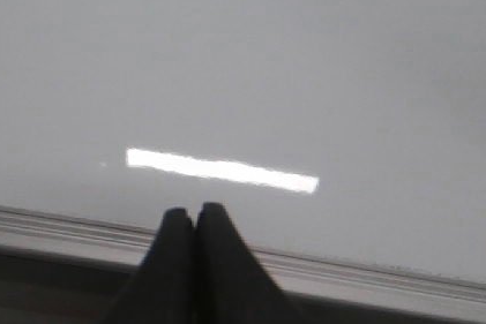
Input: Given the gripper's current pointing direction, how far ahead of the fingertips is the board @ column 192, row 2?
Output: 0.178 meters
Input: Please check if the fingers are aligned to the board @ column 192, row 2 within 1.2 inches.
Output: yep
